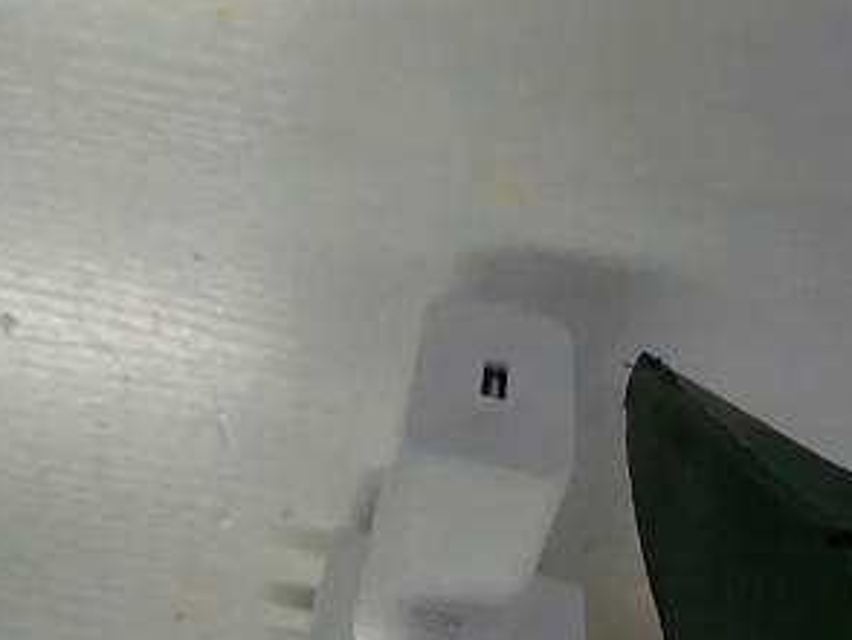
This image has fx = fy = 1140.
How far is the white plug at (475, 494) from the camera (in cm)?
19.0
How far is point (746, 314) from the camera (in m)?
0.253
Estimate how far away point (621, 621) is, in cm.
27.3
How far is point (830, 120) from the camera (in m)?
0.241
